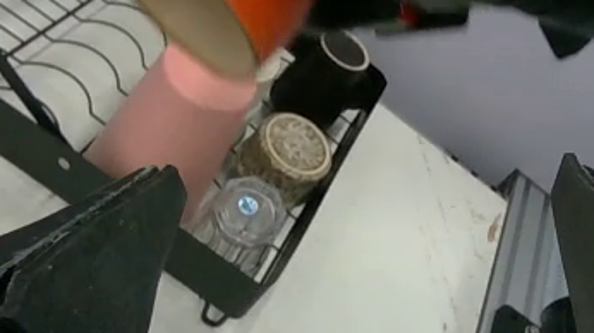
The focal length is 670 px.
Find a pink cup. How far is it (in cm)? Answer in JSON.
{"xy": [181, 121], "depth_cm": 39.6}
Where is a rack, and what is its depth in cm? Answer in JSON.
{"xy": [4, 69], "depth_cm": 40.4}
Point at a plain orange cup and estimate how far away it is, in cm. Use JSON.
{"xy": [230, 2], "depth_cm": 16.6}
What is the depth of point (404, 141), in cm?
72.6
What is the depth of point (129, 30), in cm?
57.8
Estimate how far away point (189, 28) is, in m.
0.19
